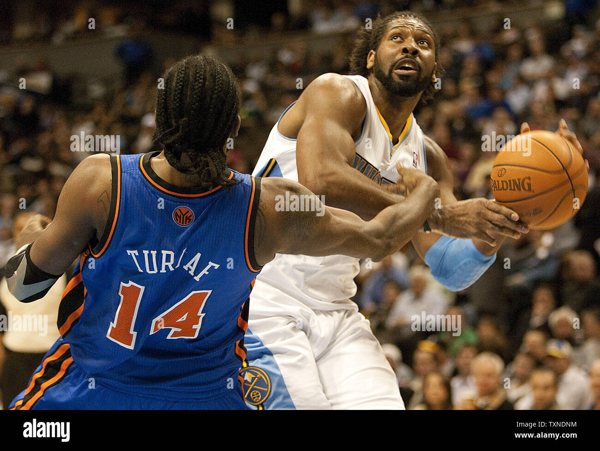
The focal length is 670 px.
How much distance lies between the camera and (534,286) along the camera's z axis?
20.7 ft

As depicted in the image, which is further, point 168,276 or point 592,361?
point 592,361

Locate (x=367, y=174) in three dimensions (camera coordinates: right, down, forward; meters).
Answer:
(0.32, -0.25, 3.25)

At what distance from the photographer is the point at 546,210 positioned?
9.66 ft

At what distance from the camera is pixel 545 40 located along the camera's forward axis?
8.84m

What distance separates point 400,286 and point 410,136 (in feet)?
12.4

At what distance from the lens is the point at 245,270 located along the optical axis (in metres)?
2.27

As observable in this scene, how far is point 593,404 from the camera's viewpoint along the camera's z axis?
186 inches

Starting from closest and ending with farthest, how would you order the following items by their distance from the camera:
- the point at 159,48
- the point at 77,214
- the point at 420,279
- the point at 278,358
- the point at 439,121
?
the point at 77,214 → the point at 278,358 → the point at 420,279 → the point at 439,121 → the point at 159,48

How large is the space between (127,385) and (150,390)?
0.08 m

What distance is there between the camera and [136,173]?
7.05ft

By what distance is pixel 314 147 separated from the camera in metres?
2.92

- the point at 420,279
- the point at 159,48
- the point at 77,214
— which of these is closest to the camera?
the point at 77,214

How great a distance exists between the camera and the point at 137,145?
34.3 ft

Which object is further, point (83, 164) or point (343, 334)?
point (343, 334)

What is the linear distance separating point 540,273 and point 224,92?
16.3ft

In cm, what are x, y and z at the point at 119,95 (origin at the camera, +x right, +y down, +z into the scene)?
(-336, -242, 1255)

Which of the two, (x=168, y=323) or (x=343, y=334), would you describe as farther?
(x=343, y=334)

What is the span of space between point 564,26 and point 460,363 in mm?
5292

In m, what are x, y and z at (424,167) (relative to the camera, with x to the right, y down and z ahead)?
(0.65, -0.31, 3.55)

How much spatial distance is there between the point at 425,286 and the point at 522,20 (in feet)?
17.0

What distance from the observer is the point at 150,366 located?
231cm

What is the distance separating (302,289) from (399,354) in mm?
3210
